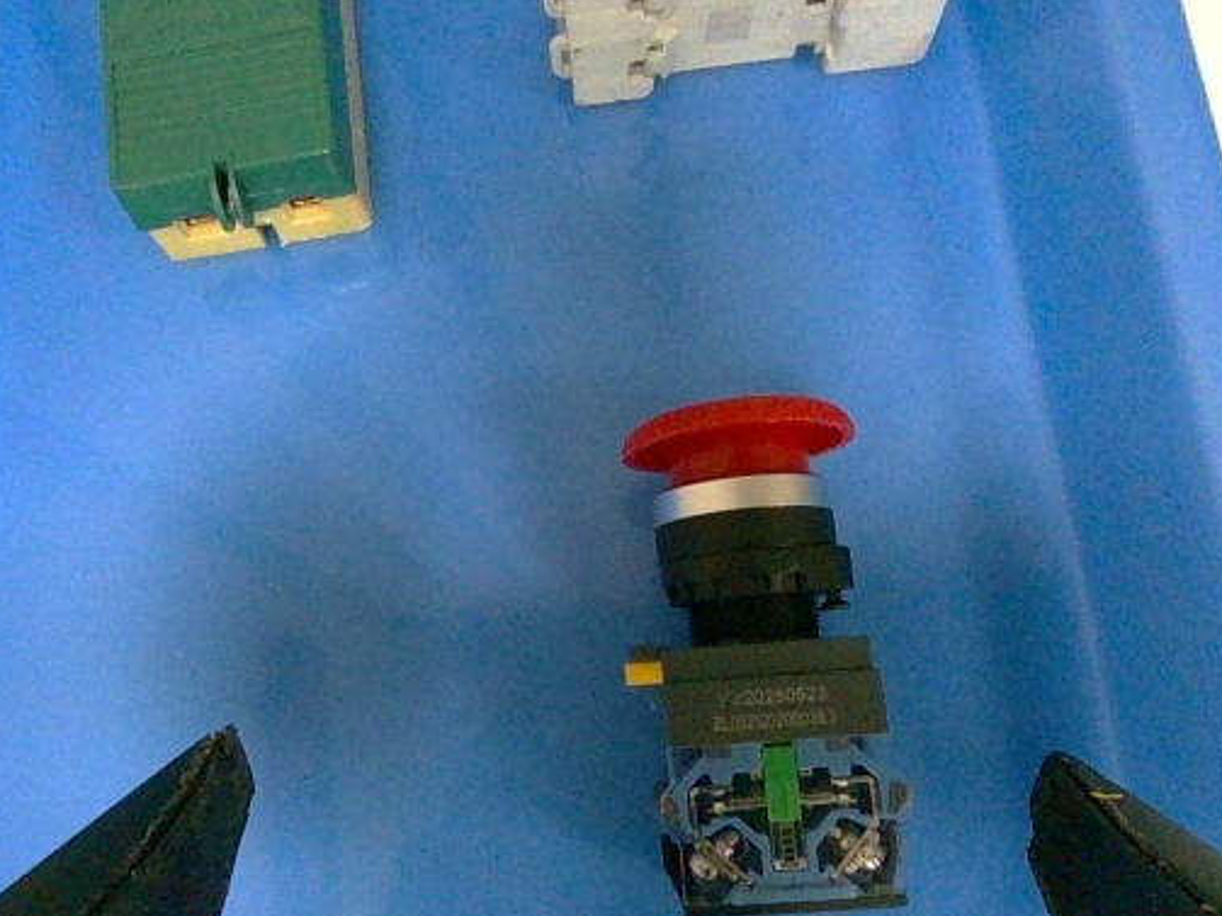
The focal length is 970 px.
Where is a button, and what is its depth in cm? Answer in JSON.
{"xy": [768, 696], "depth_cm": 14.4}
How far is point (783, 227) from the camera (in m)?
0.194
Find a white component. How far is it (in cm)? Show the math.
Pixel: (751, 10)
Endpoints: (557, 24), (936, 24)
Size in pixels = 936 - 557 = 379 px
Actual size ≈ 7.6 cm
Distance from the camera = focal length · actual size / size in pixels = 970 · 7.6 / 379 = 19.5 cm
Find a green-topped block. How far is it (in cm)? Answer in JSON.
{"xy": [229, 88], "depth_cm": 17.8}
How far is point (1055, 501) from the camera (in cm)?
17.9
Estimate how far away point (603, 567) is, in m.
0.182
